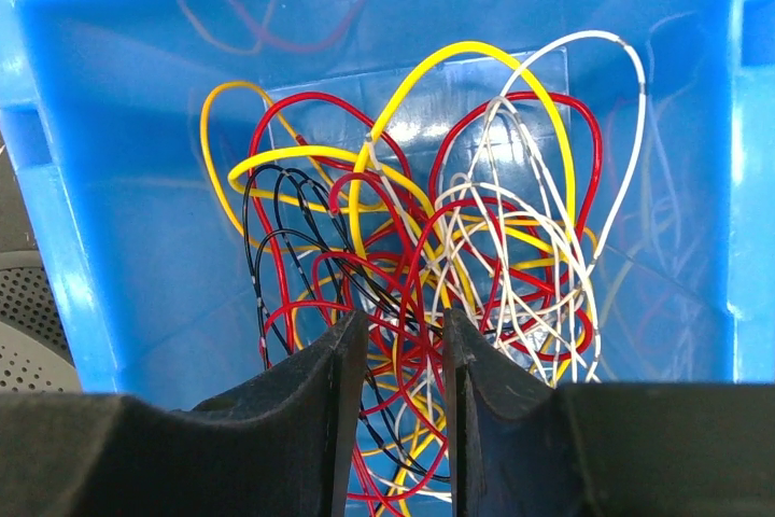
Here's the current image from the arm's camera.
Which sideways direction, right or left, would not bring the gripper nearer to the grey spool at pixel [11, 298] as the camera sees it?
right
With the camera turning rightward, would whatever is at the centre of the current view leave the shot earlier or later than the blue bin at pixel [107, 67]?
later
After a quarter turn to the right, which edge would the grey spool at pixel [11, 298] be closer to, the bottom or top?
top
